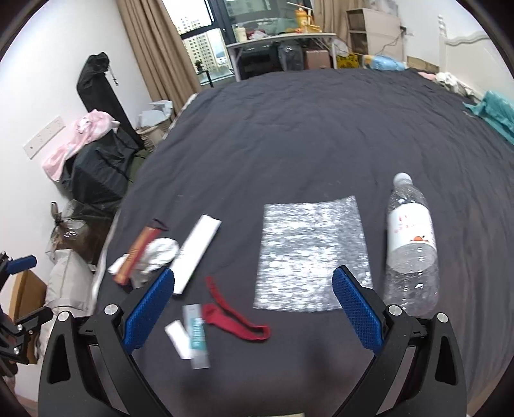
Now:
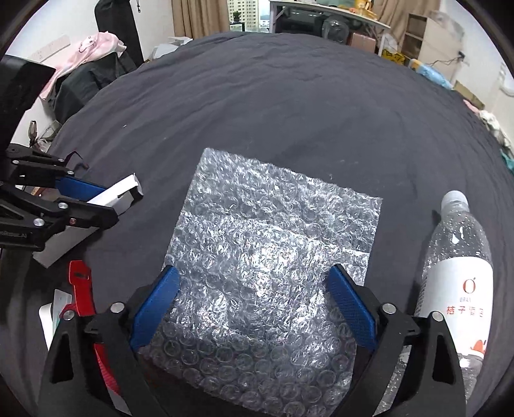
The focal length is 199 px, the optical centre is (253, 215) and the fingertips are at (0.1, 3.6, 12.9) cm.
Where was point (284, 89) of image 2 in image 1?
[280, 143]
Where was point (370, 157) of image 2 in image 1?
[347, 174]
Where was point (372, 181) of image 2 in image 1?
[351, 188]
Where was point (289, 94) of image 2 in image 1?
[286, 146]
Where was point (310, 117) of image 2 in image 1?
[306, 160]
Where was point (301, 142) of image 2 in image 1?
[307, 178]
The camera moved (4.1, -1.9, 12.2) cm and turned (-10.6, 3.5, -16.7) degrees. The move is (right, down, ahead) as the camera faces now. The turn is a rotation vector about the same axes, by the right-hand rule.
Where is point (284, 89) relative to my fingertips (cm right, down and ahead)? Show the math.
In image 1: (280, 143)
Lens distortion: too large to triangulate
Depth by eye ≈ 23.4 cm
Right of the camera ≈ 4.3 cm
Down from the camera ≈ -17.6 cm
Offset = (right, down, depth) − fingertips = (4.3, -17.6, 23.4) − (0.1, 3.6, 12.9) = (4.2, -21.2, 10.5) cm
Between the fingers? no
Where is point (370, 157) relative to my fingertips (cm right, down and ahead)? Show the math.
In image 1: (347, 174)
Lens distortion: too large to triangulate
Depth by eye ≈ 16.3 cm
Right of the camera ≈ 11.4 cm
Down from the camera ≈ -5.6 cm
Offset = (right, down, depth) − fingertips = (11.4, -5.6, 16.3) − (0.1, 3.6, 12.9) = (11.3, -9.2, 3.4) cm
Between the fingers? no
